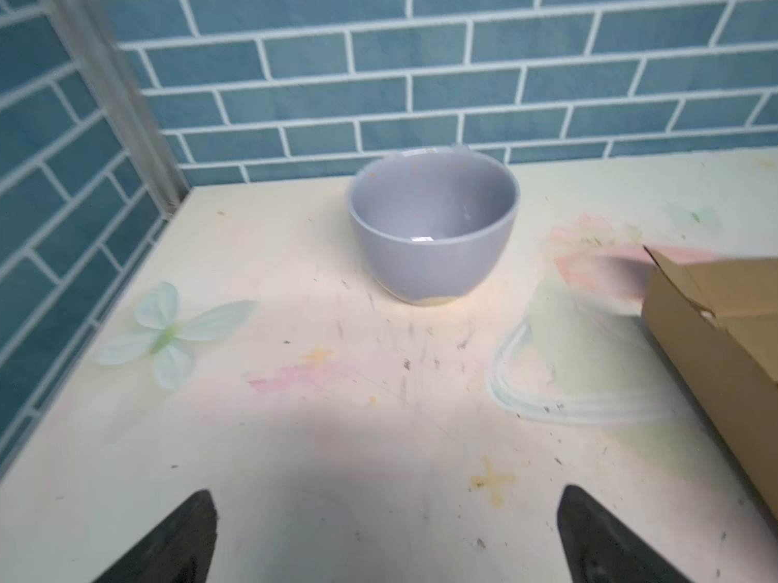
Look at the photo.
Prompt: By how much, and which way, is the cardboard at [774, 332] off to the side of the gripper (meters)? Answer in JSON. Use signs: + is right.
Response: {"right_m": 0.264}

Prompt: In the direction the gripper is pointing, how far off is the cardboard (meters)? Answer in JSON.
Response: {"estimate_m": 0.137}

